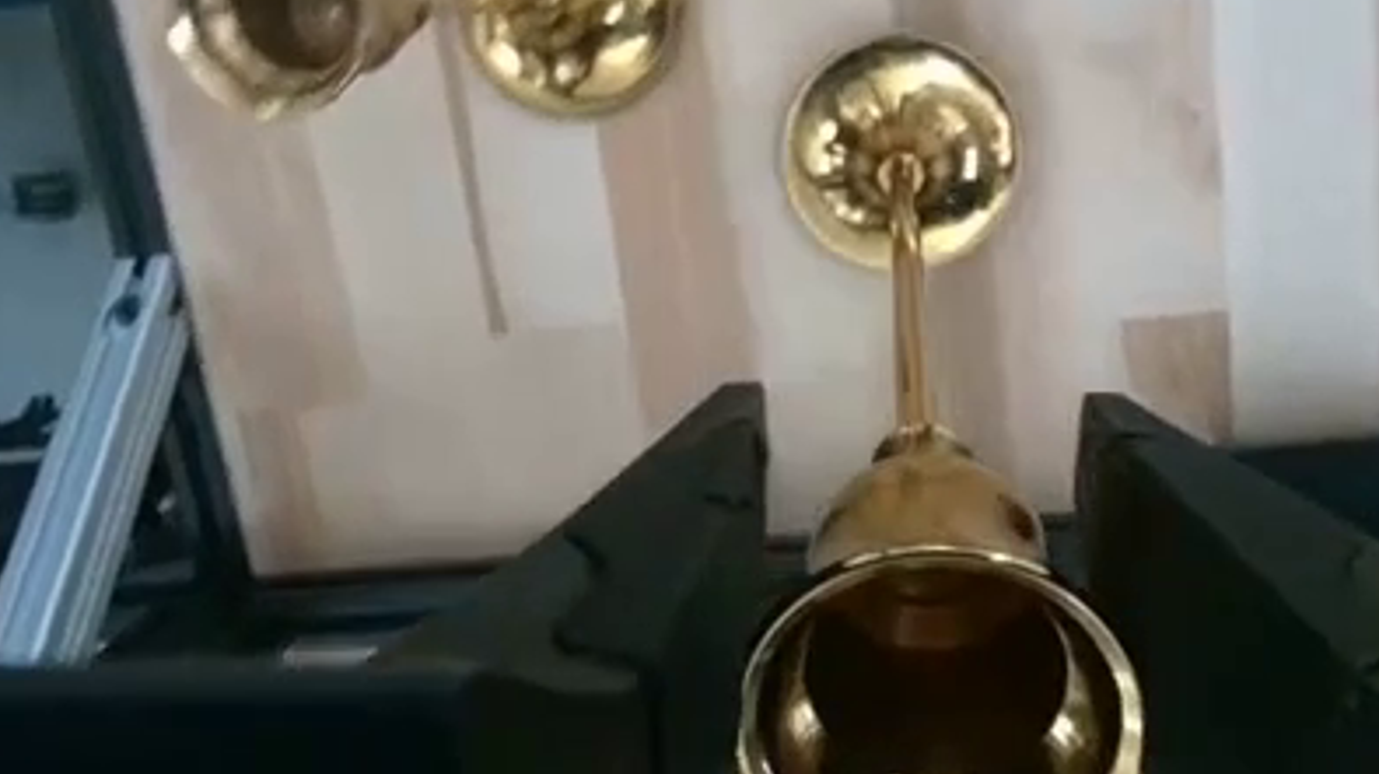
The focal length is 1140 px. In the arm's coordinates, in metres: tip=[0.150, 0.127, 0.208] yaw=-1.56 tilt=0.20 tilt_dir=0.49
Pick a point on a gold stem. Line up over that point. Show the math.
Gold stem: pixel (897, 173)
Where the gripper would land: (927, 433)
Error right in the picture ≈ -0.008 m
Error up in the picture ≈ 0.000 m
Picture right, in the arm's axes = (cos(yaw), sin(yaw)) = (cos(-1.56), sin(-1.56)) = (0.011, -1.000)
Picture up, in the arm's axes = (-sin(yaw), cos(yaw)) = (1.000, 0.011)
Move = error right × picture right + error up × picture up = -0.008 × (0.011, -1.000) + 0.000 × (1.000, 0.011) = (0.000, 0.008) m
Target = tip + move = (0.150, 0.127) + (0.000, 0.008) = (0.150, 0.135) m
Length of the move = √(0.000² + 0.008²) = 0.008 m
Lined up already (within 0.02 m)? 0.008 < 0.02, so yes
